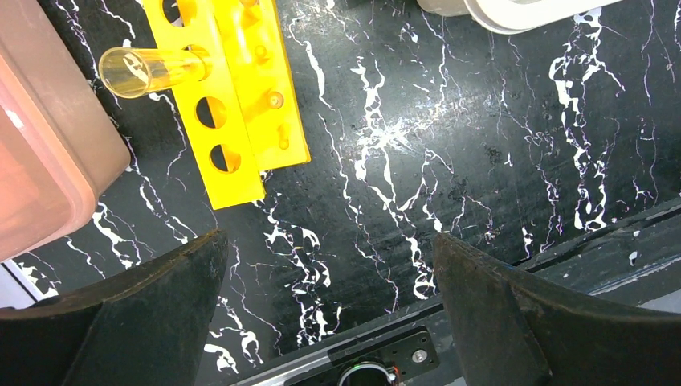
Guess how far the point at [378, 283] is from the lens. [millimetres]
Roughly 403 mm from the viewpoint.

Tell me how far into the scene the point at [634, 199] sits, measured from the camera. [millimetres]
405 mm from the camera.

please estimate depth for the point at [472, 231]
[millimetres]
Looks like 393 mm.

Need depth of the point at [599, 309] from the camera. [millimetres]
67 mm from the camera.

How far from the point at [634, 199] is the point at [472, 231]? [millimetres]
Just about 201 mm.

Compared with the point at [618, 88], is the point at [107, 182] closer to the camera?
Yes

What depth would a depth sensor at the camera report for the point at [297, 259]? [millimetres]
That's 378 mm.

